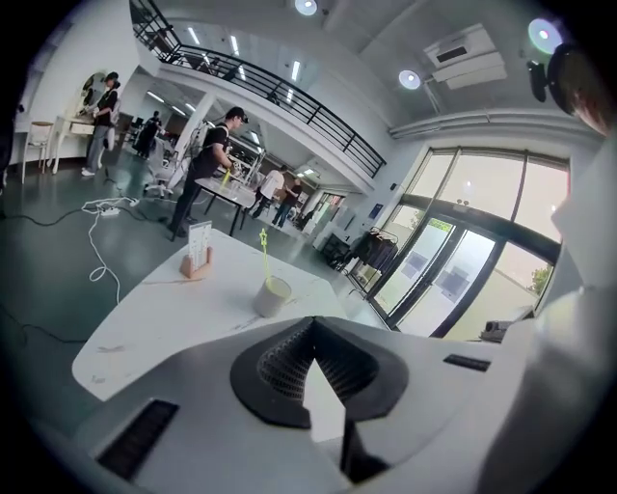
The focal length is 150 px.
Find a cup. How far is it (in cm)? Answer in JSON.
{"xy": [275, 292], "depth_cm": 36.2}
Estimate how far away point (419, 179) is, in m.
3.14
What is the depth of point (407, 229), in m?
2.98
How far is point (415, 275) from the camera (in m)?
2.42
